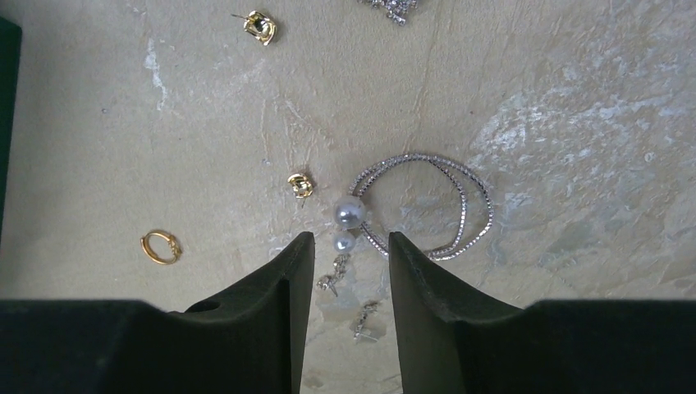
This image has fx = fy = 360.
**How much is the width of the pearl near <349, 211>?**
15 millimetres.

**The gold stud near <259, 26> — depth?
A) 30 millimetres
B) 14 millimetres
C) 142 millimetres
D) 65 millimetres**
C

